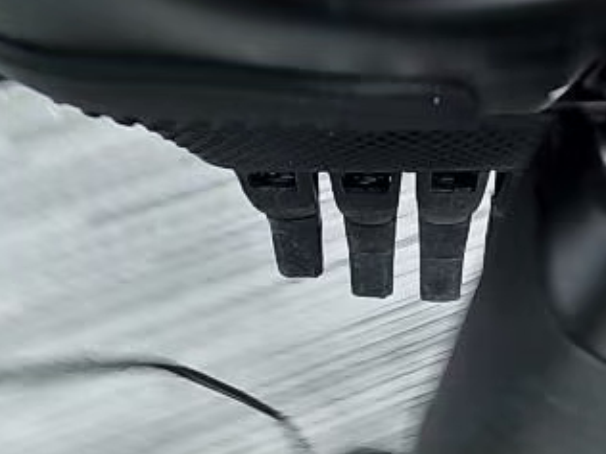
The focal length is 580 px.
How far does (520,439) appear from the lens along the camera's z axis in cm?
6.4

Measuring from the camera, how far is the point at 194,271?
1.871 ft

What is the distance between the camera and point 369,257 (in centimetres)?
16.6

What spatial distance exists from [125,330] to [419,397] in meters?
0.27

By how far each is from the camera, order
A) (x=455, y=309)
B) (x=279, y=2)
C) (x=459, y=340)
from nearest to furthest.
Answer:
(x=279, y=2), (x=459, y=340), (x=455, y=309)

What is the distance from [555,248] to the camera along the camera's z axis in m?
0.06

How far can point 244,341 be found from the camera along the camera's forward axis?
1.795 feet

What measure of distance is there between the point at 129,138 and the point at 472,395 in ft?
1.87

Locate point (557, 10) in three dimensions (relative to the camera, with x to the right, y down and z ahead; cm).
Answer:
(2.1, -1.8, 4.7)

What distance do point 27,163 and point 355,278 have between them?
0.50m

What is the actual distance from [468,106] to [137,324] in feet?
1.75

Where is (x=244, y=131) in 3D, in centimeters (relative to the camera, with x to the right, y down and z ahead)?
(-0.8, -1.3, 8.6)

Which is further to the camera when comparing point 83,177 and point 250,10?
point 83,177

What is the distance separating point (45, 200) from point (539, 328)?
597mm

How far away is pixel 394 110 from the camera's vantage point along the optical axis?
62mm

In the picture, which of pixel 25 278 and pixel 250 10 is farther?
pixel 25 278

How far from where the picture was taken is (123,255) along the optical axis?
57.9 centimetres

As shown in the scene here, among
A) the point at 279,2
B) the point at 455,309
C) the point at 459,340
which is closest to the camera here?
the point at 279,2

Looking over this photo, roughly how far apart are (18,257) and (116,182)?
10.6cm

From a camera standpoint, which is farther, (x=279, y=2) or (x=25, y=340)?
(x=25, y=340)

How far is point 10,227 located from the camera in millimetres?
592

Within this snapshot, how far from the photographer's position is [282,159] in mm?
98

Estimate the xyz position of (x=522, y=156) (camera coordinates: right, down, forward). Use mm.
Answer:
(30, -10, 77)
